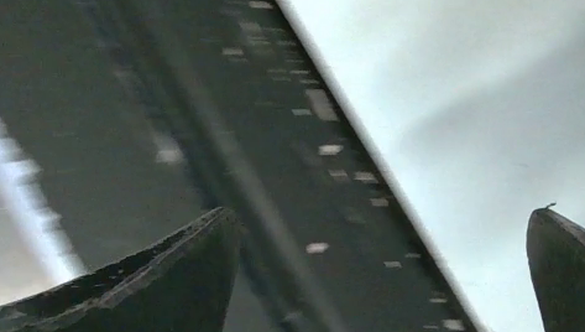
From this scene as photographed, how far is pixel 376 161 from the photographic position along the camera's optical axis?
0.684 feet

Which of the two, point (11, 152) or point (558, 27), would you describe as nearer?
point (558, 27)

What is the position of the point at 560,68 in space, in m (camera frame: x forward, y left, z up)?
(0.194, -0.105, 0.038)

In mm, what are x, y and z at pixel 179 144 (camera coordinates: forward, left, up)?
(220, 43, 9)

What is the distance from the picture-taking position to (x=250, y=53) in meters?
0.22

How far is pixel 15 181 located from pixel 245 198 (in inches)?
3.68

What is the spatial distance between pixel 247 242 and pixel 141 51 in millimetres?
87

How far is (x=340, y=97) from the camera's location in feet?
0.69

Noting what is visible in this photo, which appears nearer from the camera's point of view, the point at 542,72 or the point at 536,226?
the point at 536,226

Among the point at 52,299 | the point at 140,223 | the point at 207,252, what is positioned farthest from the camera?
the point at 140,223

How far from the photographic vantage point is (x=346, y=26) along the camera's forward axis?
210mm

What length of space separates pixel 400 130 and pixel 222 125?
70mm

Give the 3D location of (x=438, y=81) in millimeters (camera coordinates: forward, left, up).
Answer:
(203, -57, 33)

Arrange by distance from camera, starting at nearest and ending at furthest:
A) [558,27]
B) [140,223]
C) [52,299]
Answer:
[52,299] → [558,27] → [140,223]

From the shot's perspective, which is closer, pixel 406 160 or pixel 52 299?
pixel 52 299

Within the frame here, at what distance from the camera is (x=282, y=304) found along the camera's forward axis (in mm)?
213

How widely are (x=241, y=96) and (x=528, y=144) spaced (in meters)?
0.12

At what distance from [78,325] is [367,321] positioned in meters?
0.14

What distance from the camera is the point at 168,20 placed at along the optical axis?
0.22m

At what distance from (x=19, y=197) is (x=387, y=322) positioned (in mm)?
155

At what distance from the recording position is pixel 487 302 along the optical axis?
0.20 meters

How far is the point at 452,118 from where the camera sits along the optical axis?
7.96 inches

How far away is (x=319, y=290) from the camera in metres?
0.21
